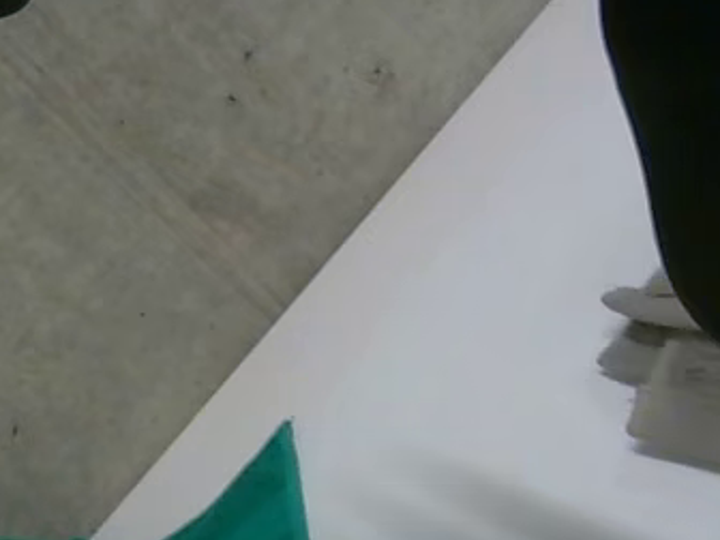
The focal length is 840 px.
Operator: For point [526, 78] and point [545, 168], how much farther from the camera is the first?
Robot: ~6.5 inches
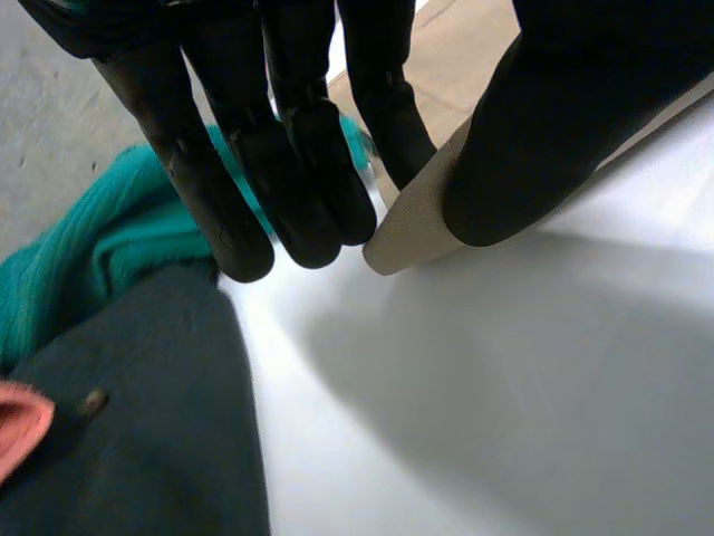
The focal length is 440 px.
Operator: For point [326, 340] and point [529, 364], how much farther from the camera is the first?
Robot: ~2.2 inches
